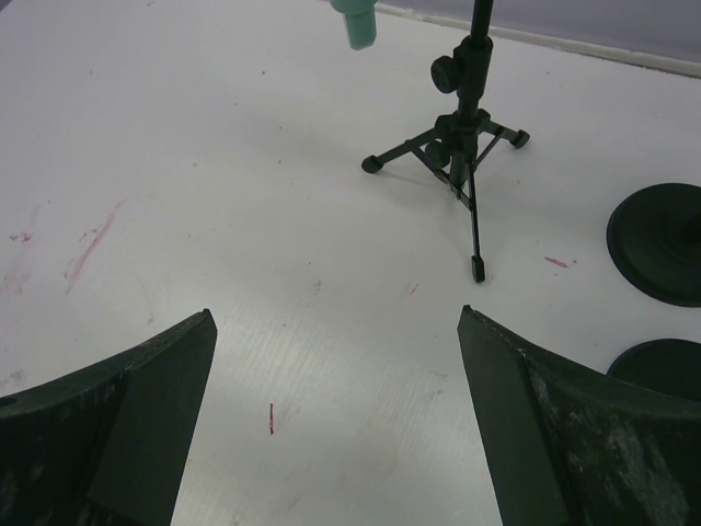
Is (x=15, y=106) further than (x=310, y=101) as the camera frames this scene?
Yes

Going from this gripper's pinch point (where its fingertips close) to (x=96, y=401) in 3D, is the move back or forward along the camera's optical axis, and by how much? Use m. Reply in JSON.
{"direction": "back", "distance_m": 0.068}

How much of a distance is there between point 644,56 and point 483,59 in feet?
1.02

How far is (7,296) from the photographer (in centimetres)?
42.4

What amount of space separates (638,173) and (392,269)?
0.24 meters

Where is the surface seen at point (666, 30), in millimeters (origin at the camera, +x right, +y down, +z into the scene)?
(314, -236, 427)

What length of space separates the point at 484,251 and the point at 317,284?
152 mm

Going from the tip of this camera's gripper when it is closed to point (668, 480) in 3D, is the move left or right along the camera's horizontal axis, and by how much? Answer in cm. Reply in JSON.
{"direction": "right", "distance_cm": 4.7}

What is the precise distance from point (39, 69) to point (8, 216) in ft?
0.74

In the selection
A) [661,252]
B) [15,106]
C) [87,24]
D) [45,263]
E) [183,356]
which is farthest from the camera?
[87,24]

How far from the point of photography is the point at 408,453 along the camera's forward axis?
324mm

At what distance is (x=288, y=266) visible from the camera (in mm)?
398

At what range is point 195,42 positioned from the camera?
0.54 m

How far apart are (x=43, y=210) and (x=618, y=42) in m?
0.65

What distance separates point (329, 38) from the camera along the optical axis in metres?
0.51

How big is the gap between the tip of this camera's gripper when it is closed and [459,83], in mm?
193

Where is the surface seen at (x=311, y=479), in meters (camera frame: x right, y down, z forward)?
(-0.032, 0.163, 0.325)

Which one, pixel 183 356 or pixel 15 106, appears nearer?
pixel 183 356

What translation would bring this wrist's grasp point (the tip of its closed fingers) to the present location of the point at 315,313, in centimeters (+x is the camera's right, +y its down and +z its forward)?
(-2.7, 2.3, 22.8)

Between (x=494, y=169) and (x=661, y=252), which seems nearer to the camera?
(x=661, y=252)

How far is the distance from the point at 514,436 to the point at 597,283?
1.005 ft

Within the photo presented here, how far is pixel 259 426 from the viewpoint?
34.5cm

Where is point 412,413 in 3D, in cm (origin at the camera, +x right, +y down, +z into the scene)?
(4.6, 11.6, 33.5)

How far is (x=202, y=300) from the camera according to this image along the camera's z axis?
1.298 feet

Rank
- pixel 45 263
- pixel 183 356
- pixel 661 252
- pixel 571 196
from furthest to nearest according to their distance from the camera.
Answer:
pixel 45 263, pixel 571 196, pixel 661 252, pixel 183 356

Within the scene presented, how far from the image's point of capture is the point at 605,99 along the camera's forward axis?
0.43 m

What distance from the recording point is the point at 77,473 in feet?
0.25
